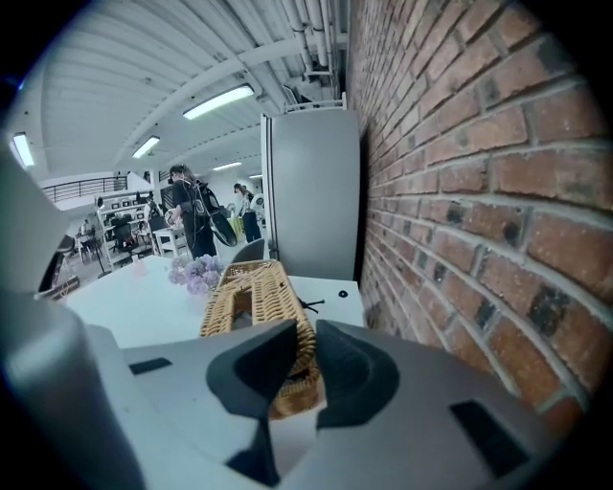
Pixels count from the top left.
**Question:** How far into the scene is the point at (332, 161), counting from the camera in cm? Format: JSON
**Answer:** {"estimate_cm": 70.0}

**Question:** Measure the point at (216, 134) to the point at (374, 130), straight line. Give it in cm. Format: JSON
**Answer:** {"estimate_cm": 408.1}

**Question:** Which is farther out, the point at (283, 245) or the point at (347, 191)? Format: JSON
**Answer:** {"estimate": "point at (283, 245)"}

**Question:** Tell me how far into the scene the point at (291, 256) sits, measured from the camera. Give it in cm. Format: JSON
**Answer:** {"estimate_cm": 91.0}

